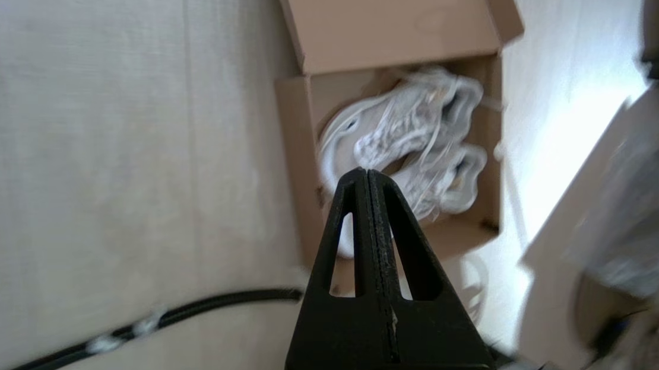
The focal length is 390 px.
The range from the camera to pixel (x=624, y=236) is 111.2 cm.
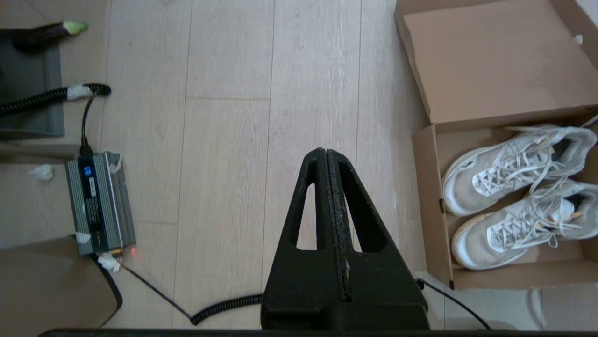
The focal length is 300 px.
The range from the camera to pixel (x=283, y=139) is 70.8 cm.
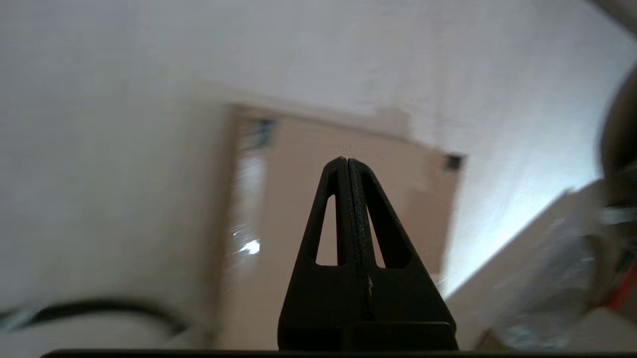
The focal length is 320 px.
The range from the camera to pixel (x=127, y=57) is 37.9 cm.
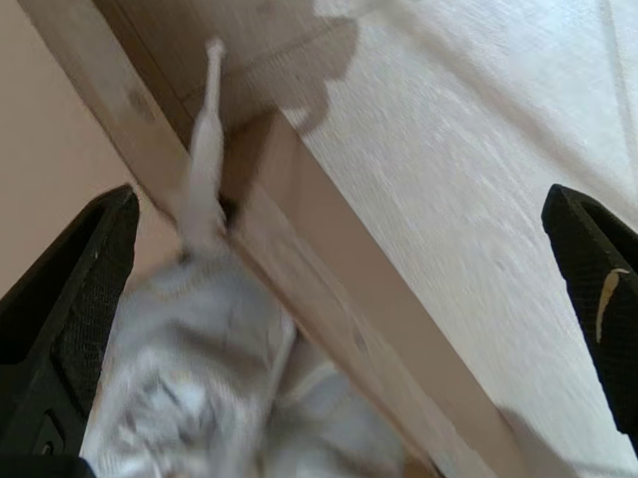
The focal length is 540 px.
The range from the camera to pixel (x=523, y=65) is 30.7 cm.
